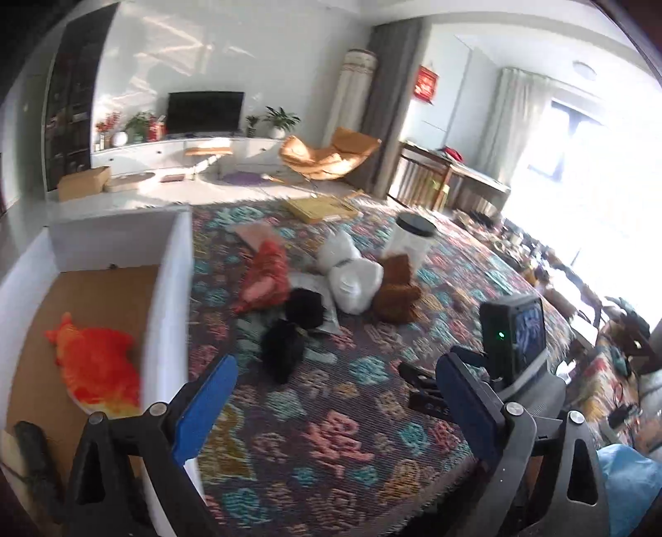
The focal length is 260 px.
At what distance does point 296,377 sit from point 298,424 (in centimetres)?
6.0

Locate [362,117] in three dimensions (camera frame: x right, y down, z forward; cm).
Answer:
(32.1, -192.9, 249.1)

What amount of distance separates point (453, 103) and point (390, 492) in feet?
11.209

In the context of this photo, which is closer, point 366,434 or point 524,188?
point 366,434

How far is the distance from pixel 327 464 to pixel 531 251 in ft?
4.244

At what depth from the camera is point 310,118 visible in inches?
101.27

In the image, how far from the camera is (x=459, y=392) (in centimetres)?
8.3

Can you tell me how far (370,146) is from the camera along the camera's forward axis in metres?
2.138

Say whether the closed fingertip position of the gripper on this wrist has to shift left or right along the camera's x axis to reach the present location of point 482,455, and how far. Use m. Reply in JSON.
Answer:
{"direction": "right", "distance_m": 0.050}

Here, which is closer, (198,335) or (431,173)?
(198,335)

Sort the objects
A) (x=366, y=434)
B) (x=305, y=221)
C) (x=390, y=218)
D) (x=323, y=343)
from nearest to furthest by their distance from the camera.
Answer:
(x=366, y=434) → (x=323, y=343) → (x=305, y=221) → (x=390, y=218)

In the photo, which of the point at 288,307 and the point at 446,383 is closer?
the point at 446,383

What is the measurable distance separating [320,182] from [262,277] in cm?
250.0

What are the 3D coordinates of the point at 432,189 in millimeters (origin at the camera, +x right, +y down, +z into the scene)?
(945, -919, 2241)

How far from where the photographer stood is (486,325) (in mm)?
169

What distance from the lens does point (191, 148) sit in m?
2.042

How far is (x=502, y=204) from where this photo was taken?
104.57 inches

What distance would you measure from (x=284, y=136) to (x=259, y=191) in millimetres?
976

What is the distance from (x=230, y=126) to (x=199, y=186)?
34.47 inches

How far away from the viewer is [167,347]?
177 millimetres

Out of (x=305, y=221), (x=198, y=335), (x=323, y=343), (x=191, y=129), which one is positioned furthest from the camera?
(x=191, y=129)

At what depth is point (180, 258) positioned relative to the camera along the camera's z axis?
11.15 inches

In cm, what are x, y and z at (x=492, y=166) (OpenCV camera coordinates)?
(209.3, -156.7, 267.0)

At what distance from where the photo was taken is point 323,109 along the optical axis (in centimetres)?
255.1

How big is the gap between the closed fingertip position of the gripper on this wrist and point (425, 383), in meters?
0.144

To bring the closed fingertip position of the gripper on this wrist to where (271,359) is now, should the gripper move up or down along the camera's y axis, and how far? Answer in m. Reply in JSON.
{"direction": "down", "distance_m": 0.044}

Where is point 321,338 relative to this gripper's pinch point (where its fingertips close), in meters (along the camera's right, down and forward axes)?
(-0.017, 0.039, 0.206)
